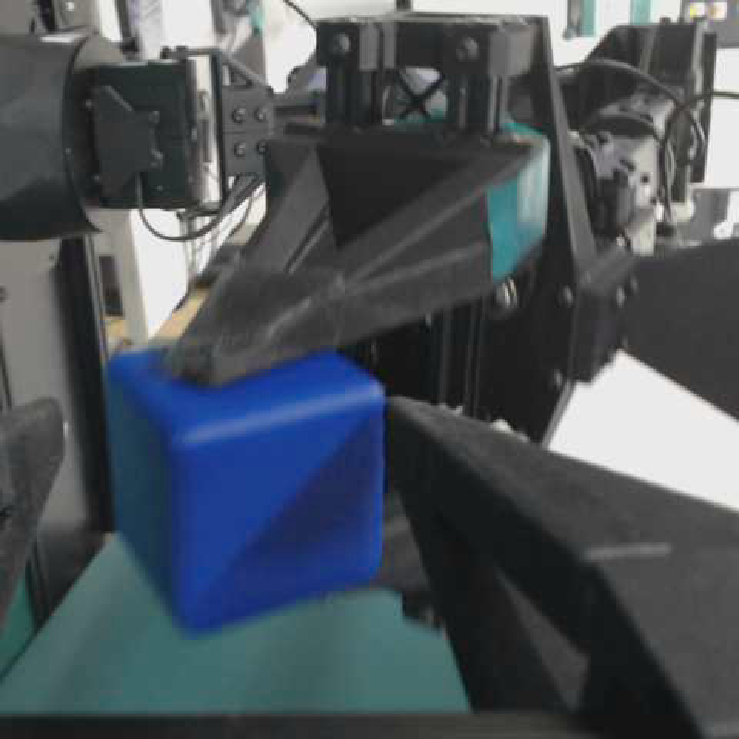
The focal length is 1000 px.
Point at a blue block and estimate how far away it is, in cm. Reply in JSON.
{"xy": [248, 481], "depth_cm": 16.3}
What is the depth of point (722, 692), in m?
0.08
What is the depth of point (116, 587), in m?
0.77
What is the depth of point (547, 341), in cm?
24.5
